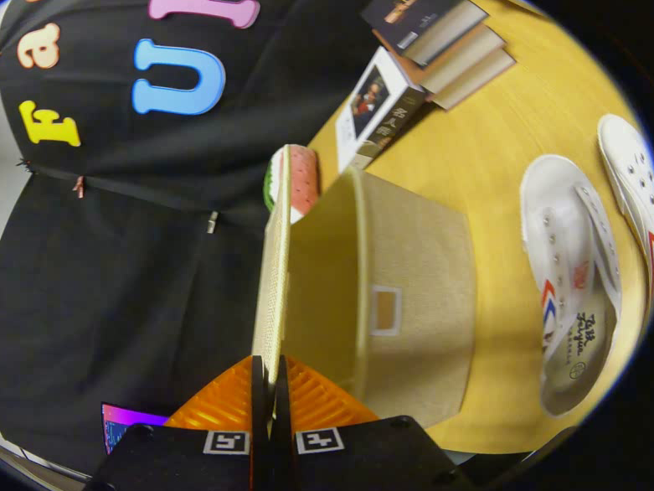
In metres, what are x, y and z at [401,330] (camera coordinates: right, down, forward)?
(0.059, 0.073, 0.196)

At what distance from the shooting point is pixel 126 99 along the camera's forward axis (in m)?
0.615

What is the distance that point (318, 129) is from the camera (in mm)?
847

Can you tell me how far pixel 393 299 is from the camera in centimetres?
19.8

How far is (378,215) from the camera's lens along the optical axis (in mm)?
213

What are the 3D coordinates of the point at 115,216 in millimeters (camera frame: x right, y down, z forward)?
(-952, -156, 976)

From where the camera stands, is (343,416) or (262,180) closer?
(343,416)

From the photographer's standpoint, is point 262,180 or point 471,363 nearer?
point 471,363

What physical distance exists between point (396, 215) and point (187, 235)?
113.1cm

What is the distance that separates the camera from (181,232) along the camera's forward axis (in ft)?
3.657

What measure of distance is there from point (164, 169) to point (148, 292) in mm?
616

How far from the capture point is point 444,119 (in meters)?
0.359

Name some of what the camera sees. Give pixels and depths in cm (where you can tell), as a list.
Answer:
- wooden table [505, 126]
- storage box [419, 292]: 22.0 cm
- single book [378, 107]: 40.0 cm

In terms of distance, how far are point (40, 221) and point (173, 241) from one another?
0.737 metres

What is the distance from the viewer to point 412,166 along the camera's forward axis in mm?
422

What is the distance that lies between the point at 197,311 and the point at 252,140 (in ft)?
2.685

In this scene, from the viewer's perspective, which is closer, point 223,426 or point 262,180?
point 223,426

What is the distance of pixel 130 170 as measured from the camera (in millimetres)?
949
